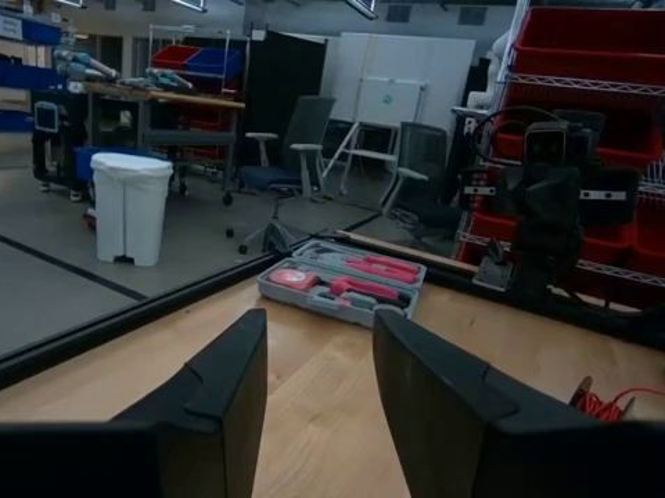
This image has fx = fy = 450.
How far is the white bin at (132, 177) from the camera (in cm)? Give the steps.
Physical span ~ 37.3 cm
Opposite edges: (97, 205), (162, 213)
Span in pixels = sqrt((162 - 97)**2 + (213 - 205)**2) = 65 px
Depth = focal length * physical span / span in pixels = 450 * 37.3 / 65 = 258.2 cm
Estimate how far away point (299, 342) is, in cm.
49.9
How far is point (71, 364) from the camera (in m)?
0.405
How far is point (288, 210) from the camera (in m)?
4.366
